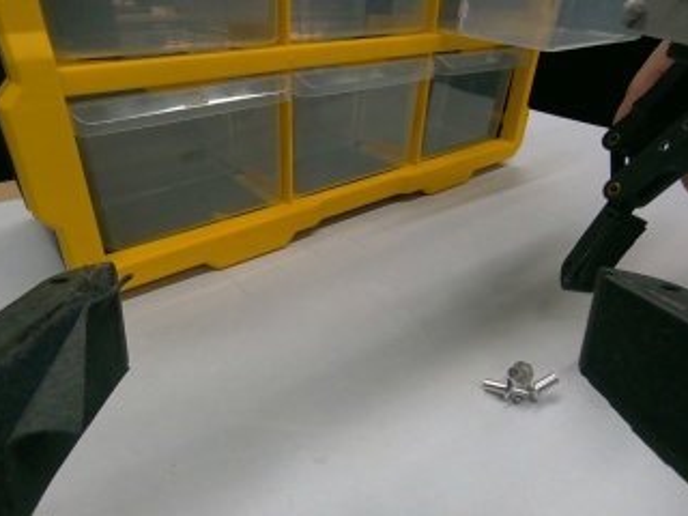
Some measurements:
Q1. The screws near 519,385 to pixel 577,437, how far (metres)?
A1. 0.028 metres or so.

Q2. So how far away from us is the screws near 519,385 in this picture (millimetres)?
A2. Maybe 206 millimetres.

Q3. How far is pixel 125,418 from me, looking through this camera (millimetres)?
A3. Pixel 125,418 sits about 183 millimetres away.

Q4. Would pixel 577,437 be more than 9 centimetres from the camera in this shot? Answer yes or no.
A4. yes

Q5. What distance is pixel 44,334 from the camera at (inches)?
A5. I'd say 2.6 inches.

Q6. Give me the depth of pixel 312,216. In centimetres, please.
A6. It's roughly 31.3 centimetres from the lens.

